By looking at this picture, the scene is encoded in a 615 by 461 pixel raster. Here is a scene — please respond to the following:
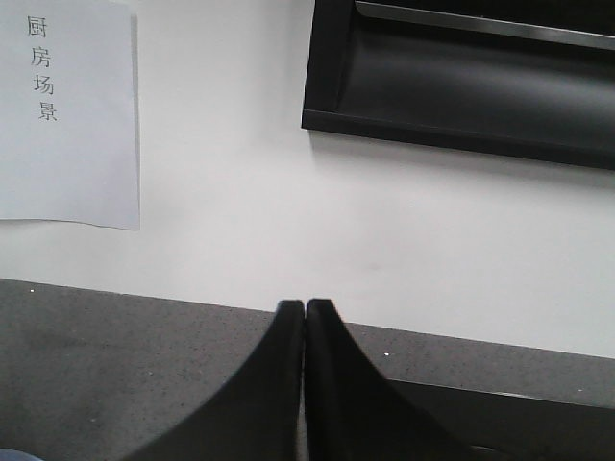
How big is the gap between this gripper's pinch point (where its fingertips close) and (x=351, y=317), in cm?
59.3

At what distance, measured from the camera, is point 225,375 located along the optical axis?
595mm

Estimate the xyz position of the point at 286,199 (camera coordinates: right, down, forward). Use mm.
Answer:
(-29, -20, 618)

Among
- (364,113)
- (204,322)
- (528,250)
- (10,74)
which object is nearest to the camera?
(364,113)

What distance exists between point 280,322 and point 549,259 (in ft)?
2.05

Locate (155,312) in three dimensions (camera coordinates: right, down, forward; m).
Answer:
(-0.219, 0.140, 0.680)

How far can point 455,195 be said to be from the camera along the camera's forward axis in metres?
0.60

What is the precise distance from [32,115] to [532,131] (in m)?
0.58

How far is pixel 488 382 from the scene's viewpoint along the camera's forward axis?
63.3cm

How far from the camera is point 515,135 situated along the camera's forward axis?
0.52 metres

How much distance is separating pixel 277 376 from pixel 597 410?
0.67m

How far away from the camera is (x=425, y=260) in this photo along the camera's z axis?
0.65 metres

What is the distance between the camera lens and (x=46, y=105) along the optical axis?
1.874 ft

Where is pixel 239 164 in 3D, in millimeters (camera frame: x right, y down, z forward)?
(-88, -63, 601)

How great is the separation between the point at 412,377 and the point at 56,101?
1.828 feet

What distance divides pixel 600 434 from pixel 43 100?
0.77 m

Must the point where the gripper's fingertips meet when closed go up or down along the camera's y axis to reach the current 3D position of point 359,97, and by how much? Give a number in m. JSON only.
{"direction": "up", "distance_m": 0.156}

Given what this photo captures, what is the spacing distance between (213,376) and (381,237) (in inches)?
10.90

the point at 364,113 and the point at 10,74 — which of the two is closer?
the point at 364,113

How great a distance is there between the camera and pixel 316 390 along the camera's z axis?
88 millimetres

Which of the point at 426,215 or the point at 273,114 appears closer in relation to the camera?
the point at 273,114

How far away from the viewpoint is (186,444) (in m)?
0.06

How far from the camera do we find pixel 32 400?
533mm

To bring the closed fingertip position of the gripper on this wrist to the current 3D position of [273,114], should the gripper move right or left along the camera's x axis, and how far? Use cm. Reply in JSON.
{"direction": "left", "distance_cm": 4.3}

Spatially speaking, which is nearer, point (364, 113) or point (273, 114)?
point (364, 113)

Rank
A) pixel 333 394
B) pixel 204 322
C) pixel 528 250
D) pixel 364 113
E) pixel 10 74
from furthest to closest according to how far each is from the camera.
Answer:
pixel 204 322 > pixel 528 250 > pixel 10 74 > pixel 364 113 > pixel 333 394

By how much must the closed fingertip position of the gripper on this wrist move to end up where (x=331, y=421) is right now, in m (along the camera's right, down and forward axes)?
(0.003, -0.001, -0.053)
